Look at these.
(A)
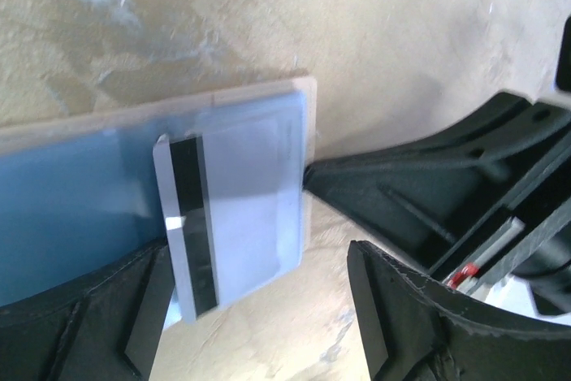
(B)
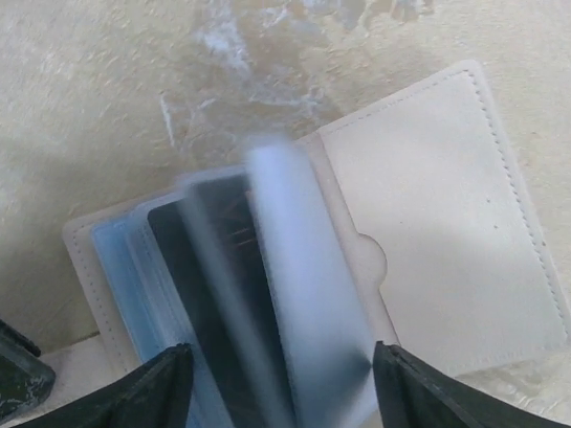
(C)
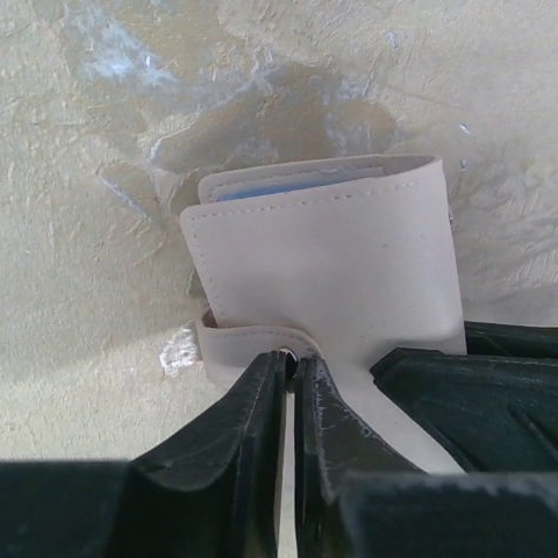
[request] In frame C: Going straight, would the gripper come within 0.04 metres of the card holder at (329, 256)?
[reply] Yes
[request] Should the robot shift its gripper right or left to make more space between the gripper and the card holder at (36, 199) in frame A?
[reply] right
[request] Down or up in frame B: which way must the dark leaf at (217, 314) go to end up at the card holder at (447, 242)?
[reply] up
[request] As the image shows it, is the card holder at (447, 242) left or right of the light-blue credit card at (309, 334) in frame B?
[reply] right
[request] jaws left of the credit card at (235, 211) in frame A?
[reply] No
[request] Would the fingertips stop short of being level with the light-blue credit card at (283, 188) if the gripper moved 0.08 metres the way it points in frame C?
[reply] No
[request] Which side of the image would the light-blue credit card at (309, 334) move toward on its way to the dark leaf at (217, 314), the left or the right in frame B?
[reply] left
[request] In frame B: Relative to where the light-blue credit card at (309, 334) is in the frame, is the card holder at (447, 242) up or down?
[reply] up
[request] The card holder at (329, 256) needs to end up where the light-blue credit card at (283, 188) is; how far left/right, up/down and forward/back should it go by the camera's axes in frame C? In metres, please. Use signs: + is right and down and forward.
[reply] (-0.013, -0.019, +0.004)
